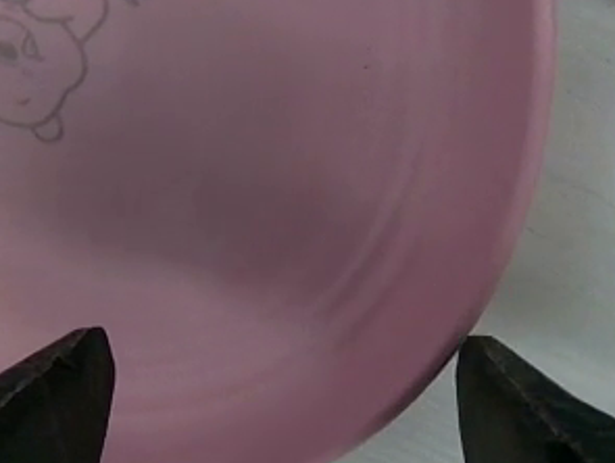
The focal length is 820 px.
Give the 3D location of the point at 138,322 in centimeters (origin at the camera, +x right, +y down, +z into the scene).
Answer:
(-3.7, 2.0, 17.7)

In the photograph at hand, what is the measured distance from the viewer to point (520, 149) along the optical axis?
121 mm

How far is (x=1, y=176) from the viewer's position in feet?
0.561

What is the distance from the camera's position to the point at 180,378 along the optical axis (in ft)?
0.585

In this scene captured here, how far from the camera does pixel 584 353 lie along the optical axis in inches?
6.38

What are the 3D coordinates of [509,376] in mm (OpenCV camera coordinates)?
(29, 21, 115)

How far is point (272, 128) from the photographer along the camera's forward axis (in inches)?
5.88

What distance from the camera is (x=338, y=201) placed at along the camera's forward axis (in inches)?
5.96

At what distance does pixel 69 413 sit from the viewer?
12.4 cm

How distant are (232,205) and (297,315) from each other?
2.6 cm

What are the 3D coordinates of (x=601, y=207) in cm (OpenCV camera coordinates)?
(5.3, -0.4, 14.9)

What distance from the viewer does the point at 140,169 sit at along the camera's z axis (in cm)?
16.2

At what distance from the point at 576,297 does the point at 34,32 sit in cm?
11.4

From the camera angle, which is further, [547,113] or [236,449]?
[236,449]

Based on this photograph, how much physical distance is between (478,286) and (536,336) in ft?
0.132

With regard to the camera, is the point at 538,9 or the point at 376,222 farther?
the point at 376,222

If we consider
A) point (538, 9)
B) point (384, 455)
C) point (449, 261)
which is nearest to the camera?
point (538, 9)

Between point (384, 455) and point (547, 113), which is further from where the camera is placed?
point (384, 455)

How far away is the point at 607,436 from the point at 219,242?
90mm

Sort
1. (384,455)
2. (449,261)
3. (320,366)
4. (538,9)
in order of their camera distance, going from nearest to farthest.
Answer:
(538,9)
(449,261)
(320,366)
(384,455)

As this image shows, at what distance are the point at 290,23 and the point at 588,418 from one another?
0.080 m

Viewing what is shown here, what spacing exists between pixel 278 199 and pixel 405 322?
0.033m

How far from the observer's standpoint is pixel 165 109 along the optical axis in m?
0.154
